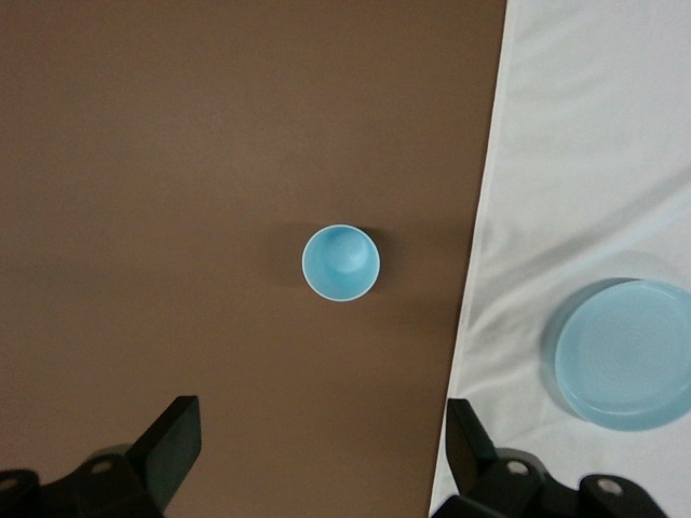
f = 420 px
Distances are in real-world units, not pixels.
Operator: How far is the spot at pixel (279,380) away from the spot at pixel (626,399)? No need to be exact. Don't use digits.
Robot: forty-three centimetres
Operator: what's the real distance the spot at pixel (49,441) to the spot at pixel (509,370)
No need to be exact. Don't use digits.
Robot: sixty-one centimetres
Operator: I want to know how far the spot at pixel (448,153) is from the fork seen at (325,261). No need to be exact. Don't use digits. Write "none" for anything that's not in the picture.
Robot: none
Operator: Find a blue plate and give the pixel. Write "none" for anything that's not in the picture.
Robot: (625,352)
